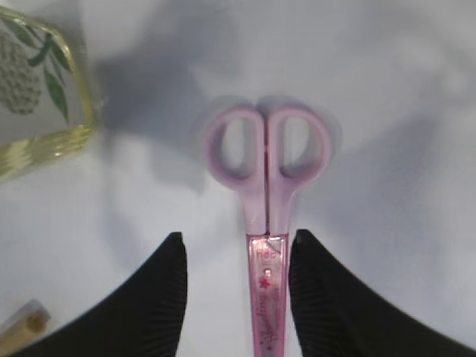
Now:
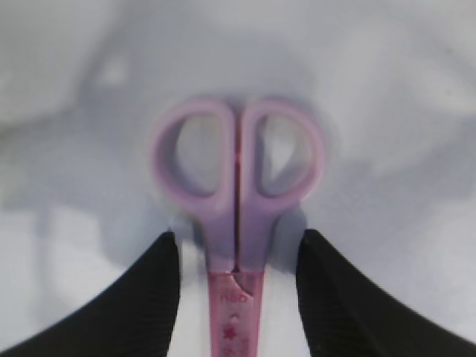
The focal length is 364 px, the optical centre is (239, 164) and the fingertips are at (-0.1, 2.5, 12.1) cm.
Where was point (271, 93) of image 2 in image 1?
[293, 98]
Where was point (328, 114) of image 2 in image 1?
[333, 116]
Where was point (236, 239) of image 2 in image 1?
[266, 209]
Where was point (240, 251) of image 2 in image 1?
[270, 218]
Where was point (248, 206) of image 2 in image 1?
[275, 184]
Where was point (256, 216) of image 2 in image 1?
[281, 192]
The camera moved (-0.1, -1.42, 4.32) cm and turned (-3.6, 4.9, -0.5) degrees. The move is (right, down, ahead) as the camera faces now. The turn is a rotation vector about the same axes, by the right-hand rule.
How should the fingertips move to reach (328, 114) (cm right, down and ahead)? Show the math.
Same point in image 1: (333, 116)
Lens distortion: small
Corrected for the turn = (333, 116) rotated by (3.6, -4.9, 0.5) degrees = (302, 94)
Shift in x = 302 - 328 = -26 px
Pixels from centre = 302 - 239 = 63 px
Depth = (focal length × move right - pixels from centre × move ahead) / shift = (364 × (-0.1) - 63 × 4.32) / (-26) = (-36.4 - 272.16) / (-26) = -308.56 / (-26) = 11.9 cm
Right of the camera = (x - centre x) × depth / focal length = (328 - 239) × 11.9 / 364 = 2.9 cm
Down from the camera = (y - centre y) × depth / focal length = (114 - 164) × 11.9 / 364 = -1.6 cm
From the fingertips = (right, down, depth) - fingertips = (2.9, -1.6, 11.9) - (-0.1, 2.5, 12.1) = (3.0, -4.1, -0.2) cm
Is that point where the fingertips would close? no
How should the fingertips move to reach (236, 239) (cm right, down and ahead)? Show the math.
Same point in image 1: (266, 209)
Lens distortion: small
Corrected for the turn = (266, 209) rotated by (3.6, -4.9, 0.5) degrees = (234, 186)
Shift in y = 186 - 239 = -53 px
Pixels from centre = 186 - 164 = 22 px
Depth = (focal length × move down - pixels from centre × move ahead) / shift = (364 × (-1.42) - 22 × 4.32) / (-53) = (-516.88 - 95.04) / (-53) = -611.92 / (-53) = 11.5 cm
Right of the camera = (x - centre x) × depth / focal length = (236 - 239) × 11.5 / 364 = -0.1 cm
Down from the camera = (y - centre y) × depth / focal length = (239 - 164) × 11.5 / 364 = 2.4 cm
From the fingertips = (right, down, depth) - fingertips = (-0.1, 2.4, 11.5) - (-0.1, 2.5, 12.1) = (0.0, -0.1, -0.6) cm
Is that point where the fingertips would close? yes
